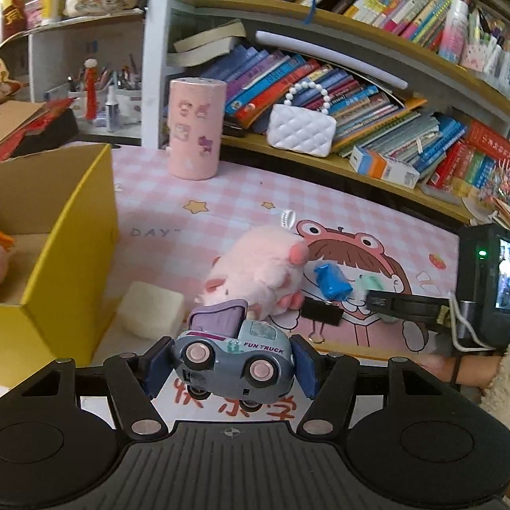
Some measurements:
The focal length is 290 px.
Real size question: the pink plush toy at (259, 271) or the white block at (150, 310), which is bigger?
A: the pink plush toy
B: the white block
A
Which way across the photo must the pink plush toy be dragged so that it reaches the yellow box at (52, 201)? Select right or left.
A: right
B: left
B
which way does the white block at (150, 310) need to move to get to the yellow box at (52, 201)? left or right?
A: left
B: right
A
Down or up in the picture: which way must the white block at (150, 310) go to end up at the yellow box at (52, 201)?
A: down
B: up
B
